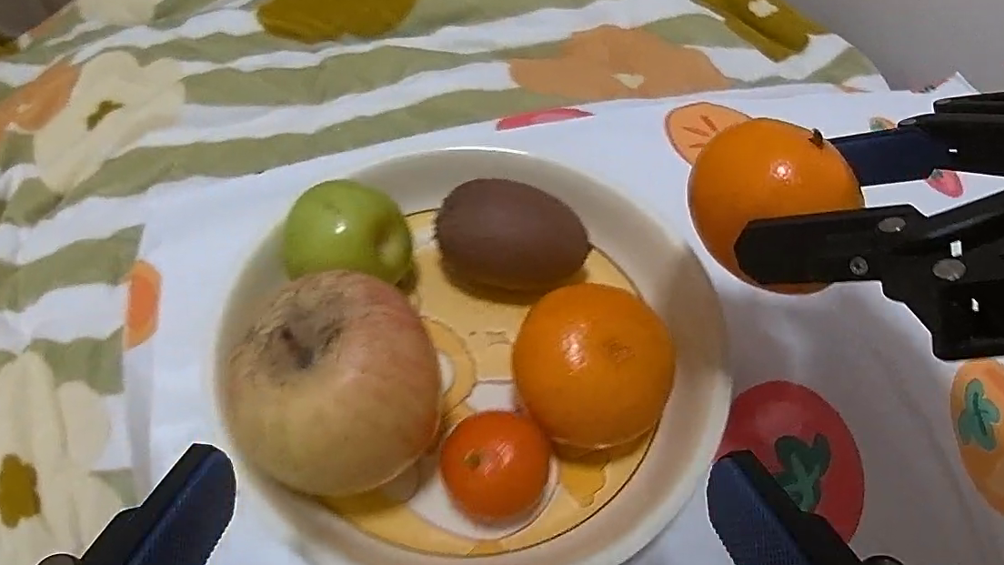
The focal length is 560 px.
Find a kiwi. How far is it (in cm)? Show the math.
Location: (511, 235)
Opposite edges: (435, 225), (587, 256)
Size in the image = sqrt((587 - 435)^2 + (256 - 225)^2) = 155 px
True size: about 6.3 cm
Depth = focal length * true size / size in the image = 560 * 6.3 / 155 = 22.8 cm
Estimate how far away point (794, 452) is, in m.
0.197
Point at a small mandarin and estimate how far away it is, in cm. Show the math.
Location: (494, 466)
Opposite edges: (439, 469), (551, 469)
Size in the image = 551 - 439 = 112 px
True size: about 3.5 cm
Depth = focal length * true size / size in the image = 560 * 3.5 / 112 = 17.5 cm
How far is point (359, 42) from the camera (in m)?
0.707
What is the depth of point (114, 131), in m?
0.588
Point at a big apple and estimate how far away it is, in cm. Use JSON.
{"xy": [332, 385], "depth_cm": 14.6}
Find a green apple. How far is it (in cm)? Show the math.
Location: (346, 229)
Opposite edges: (284, 226), (410, 236)
Size in the image = sqrt((410 - 284)^2 + (236 - 226)^2) = 126 px
True size: about 4.9 cm
Depth = focal length * true size / size in the image = 560 * 4.9 / 126 = 21.8 cm
